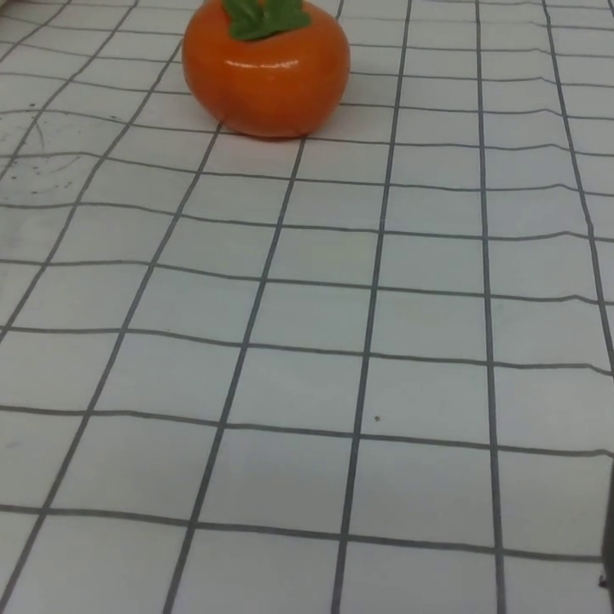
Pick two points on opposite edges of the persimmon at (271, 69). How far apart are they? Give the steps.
Physical size ≈ 8.4 cm
Edges: (183, 69), (350, 69)
Size in the image = 350 - 183 = 167 px
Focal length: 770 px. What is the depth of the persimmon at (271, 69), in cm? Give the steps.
Depth = focal length * physical size / size in the image = 770 * 8.4 / 167 = 38.7 cm
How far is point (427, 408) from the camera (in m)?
0.28
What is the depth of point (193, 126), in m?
0.42
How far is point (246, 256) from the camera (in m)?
0.34
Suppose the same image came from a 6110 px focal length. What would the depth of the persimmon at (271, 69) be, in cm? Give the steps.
Depth = focal length * physical size / size in the image = 6110 * 8.4 / 167 = 307.3 cm
